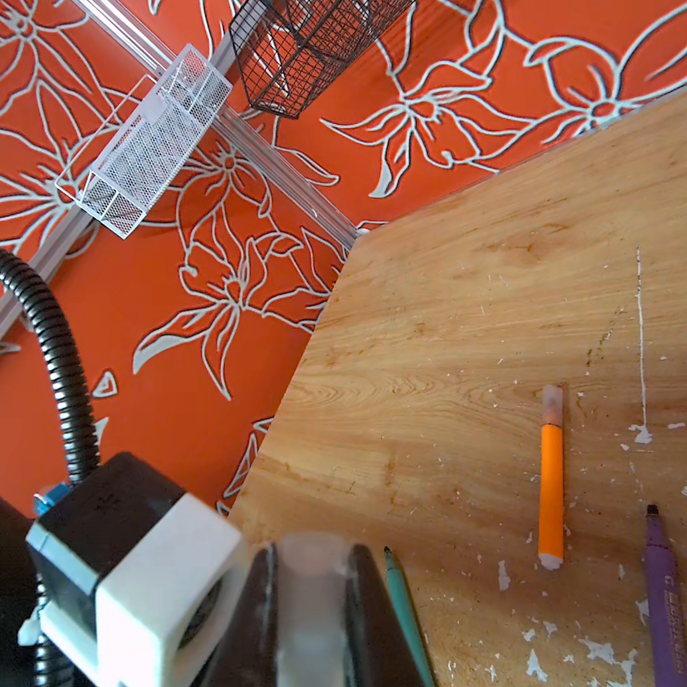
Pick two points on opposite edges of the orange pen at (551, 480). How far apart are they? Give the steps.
True span: about 13.3 cm
Opposite edges: (551, 385), (551, 569)
Span in pixels = 569 - 385 = 184 px
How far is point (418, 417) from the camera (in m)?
0.511
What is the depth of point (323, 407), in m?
0.681
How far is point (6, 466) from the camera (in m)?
0.621
